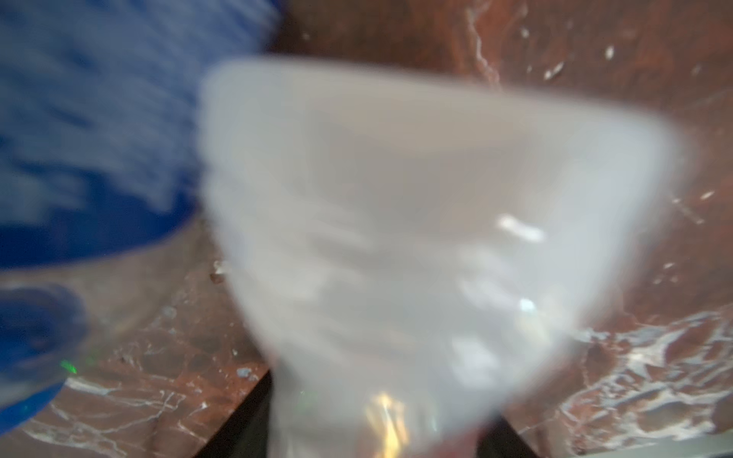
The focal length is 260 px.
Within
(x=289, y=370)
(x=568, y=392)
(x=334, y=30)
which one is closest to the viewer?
(x=334, y=30)

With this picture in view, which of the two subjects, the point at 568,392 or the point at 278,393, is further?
the point at 568,392

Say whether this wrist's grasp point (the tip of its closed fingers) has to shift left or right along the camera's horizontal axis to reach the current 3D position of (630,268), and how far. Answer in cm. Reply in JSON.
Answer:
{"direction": "right", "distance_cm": 9.1}

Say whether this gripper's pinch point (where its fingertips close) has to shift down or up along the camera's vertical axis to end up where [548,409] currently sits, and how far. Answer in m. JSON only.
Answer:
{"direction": "down", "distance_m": 0.028}

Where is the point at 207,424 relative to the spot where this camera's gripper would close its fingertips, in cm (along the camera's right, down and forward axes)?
(-7.3, 3.6, 2.4)

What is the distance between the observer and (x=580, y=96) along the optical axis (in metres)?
0.067

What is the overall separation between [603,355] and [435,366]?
72 millimetres

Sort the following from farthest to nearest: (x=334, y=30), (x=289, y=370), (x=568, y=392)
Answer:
(x=568, y=392), (x=289, y=370), (x=334, y=30)

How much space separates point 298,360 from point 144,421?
93mm

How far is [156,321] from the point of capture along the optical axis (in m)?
0.094

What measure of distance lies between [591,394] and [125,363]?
0.198 meters

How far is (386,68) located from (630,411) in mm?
175

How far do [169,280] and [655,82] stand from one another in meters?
0.151

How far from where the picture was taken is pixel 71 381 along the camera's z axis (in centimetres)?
10.6

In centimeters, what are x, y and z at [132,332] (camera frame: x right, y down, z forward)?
(-8.7, 3.7, 9.6)

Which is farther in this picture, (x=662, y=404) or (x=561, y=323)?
(x=662, y=404)

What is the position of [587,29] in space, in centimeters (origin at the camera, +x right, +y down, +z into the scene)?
(5.3, -4.4, 6.1)

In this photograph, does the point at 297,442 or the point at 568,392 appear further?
the point at 568,392

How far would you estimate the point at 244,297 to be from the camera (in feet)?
0.289

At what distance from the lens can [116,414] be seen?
0.115 meters

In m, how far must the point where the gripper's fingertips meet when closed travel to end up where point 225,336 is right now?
0.054

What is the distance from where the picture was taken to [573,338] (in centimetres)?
10.0

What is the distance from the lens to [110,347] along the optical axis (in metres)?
0.099

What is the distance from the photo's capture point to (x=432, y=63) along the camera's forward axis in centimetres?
6.3

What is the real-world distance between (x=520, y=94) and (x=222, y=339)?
0.123 meters

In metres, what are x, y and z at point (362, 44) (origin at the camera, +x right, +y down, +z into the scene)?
(0.000, -0.041, 0.061)

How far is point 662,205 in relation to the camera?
0.260 feet
